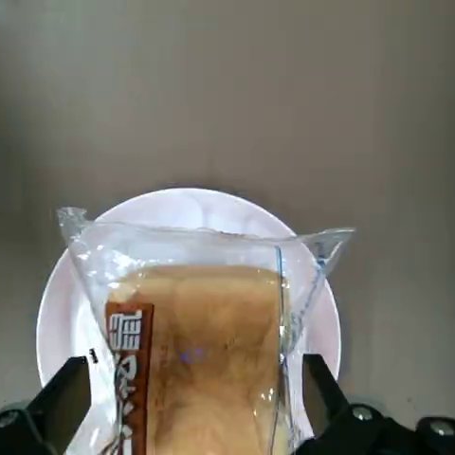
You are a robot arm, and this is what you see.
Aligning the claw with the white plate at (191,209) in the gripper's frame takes 1.0 centimeters to the left and 5.7 centimeters up.
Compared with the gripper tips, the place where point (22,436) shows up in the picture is lower.
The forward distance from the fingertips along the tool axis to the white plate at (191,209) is 8.7 centimeters.
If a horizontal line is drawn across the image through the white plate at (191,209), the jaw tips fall below it.
